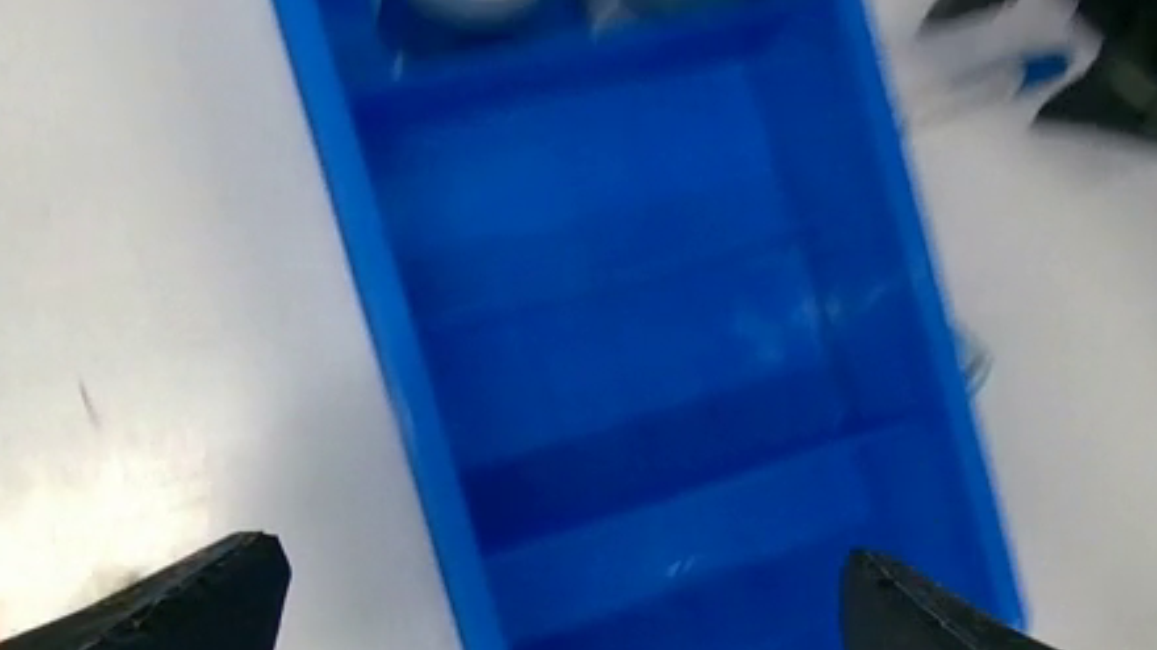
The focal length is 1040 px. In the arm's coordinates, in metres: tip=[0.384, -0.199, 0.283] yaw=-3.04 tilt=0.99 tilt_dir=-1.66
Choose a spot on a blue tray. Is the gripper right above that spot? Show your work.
Blue tray: pixel (635, 243)
Going straight down, the gripper lands at: (390, 543)
Gap right in the image ~ 0.095 m
Gap up in the image ~ 0.123 m
Image right, in the arm's axes = (cos(yaw), sin(yaw)) = (cos(-3.04), sin(-3.04)) = (-0.995, -0.101)
Image up, in the arm's axes = (-sin(yaw), cos(yaw)) = (0.101, -0.995)
Move = gap right * image right + gap up * image up = 0.095 * (-0.995, -0.101) + 0.123 * (0.101, -0.995) = (-0.082, -0.132) m
Target = tip + move = (0.384, -0.199) + (-0.082, -0.132) = (0.302, -0.331) m
Distance to move = sqrt((-0.082)**2 + (-0.132)**2) = 0.155 m
Lined up (within 0.02 m)? 0.155 >= 0.02, so no
